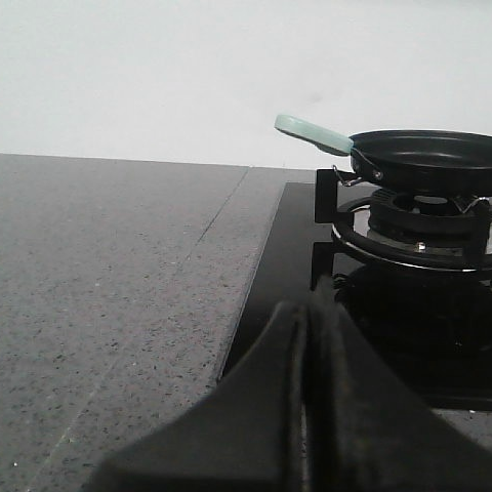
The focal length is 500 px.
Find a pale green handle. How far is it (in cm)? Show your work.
Position in the image: (329, 140)
Endpoints: (276, 121), (351, 149)
Span in the image = √((351 - 276)² + (149 - 121)²) = 80 px
Actual span ≈ 6.1 cm
Depth = focal length × actual span / span in the image = 500 × 6.1 / 80 = 38.1 cm
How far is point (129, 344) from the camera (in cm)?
29.0
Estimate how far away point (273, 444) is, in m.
0.063
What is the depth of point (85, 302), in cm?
33.4
